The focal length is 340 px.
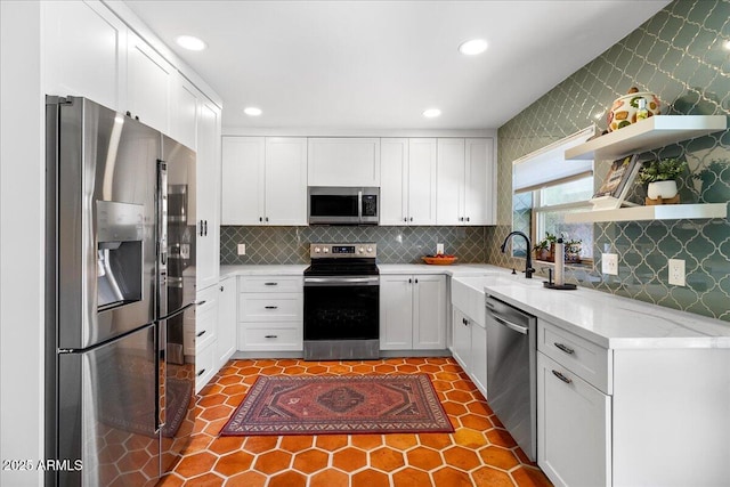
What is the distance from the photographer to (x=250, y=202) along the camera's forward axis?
362cm

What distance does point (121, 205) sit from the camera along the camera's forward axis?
1.37m

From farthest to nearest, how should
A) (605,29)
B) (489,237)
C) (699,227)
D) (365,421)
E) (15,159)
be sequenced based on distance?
(489,237)
(365,421)
(605,29)
(699,227)
(15,159)

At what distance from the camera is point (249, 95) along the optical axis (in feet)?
9.04

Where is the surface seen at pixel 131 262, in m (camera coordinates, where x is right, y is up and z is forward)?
(-1.02, -0.08, 1.50)

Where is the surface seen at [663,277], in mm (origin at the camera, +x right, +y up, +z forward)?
(1458, -167, 1678)

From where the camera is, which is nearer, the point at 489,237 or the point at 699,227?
the point at 699,227

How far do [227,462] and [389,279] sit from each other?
1968mm

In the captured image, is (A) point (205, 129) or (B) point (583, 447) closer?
(B) point (583, 447)

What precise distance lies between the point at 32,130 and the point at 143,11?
93cm

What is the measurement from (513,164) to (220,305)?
2970 millimetres

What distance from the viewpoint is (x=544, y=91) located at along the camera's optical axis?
2.65 meters

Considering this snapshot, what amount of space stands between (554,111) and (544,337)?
5.95 feet

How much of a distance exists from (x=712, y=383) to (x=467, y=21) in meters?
1.87

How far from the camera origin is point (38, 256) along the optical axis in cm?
120

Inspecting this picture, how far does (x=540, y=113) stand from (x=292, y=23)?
2051 millimetres

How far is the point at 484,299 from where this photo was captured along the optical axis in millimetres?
2371

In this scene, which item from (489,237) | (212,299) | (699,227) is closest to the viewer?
(699,227)

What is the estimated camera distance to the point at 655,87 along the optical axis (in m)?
1.71

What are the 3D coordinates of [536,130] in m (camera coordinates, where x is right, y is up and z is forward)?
(1.42, 0.93, 2.83)

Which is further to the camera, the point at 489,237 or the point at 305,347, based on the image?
the point at 489,237

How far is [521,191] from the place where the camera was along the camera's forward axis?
318cm

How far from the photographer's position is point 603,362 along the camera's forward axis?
1.23m
